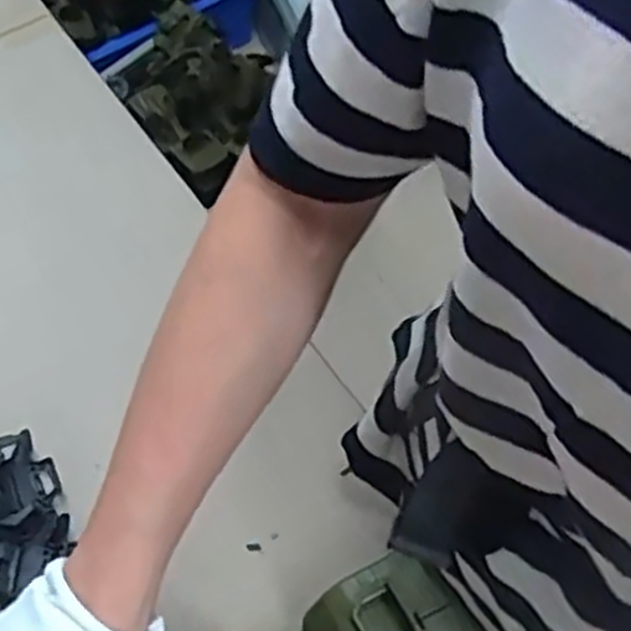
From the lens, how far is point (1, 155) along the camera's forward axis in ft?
2.675

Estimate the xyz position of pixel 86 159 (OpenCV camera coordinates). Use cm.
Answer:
(-23.3, -15.7, 89.3)

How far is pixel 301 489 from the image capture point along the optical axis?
22.72 inches

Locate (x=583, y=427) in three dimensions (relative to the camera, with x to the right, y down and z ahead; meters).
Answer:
(0.083, 0.036, 0.294)

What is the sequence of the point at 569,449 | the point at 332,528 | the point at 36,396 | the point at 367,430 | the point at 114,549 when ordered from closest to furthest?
the point at 569,449
the point at 114,549
the point at 367,430
the point at 332,528
the point at 36,396

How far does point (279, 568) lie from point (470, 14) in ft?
1.212

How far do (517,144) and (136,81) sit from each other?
3.964ft

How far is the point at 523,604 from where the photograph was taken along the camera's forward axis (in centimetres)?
40.7

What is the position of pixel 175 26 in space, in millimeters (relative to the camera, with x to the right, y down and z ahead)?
(-217, -431, 1381)

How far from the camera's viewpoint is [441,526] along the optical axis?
1.341 ft

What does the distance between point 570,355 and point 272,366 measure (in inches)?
6.46

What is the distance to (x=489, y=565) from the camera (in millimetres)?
409

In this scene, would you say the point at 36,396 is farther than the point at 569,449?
Yes

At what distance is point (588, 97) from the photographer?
24.4cm

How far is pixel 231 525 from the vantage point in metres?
0.553

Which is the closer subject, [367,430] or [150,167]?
[367,430]

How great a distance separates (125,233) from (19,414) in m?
0.227

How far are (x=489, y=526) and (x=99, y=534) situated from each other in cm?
18.0

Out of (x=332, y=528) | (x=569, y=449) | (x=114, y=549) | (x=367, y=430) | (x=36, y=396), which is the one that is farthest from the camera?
(x=36, y=396)

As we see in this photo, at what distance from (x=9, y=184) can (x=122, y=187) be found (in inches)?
5.37

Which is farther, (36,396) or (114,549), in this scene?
(36,396)

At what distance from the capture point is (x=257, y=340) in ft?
1.312

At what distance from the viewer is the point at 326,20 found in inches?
13.59
